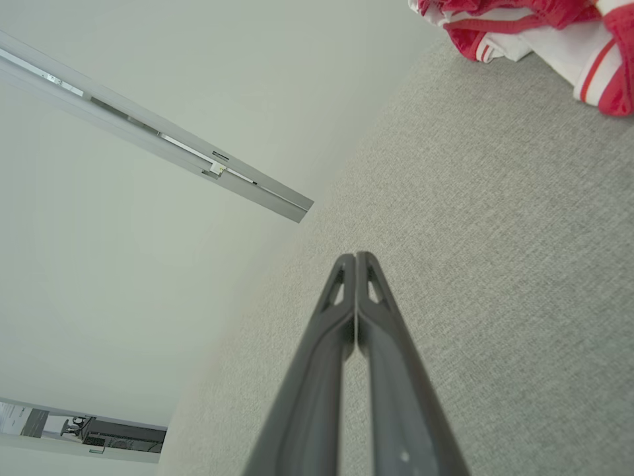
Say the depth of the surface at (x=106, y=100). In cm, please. 65.2 cm
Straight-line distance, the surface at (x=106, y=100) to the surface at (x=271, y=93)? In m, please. 0.316 m
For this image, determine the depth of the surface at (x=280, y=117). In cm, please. 70.1 cm
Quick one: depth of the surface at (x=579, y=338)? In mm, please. 121 mm
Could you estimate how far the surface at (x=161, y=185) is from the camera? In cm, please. 75.7 cm
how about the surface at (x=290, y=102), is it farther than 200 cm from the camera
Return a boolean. False
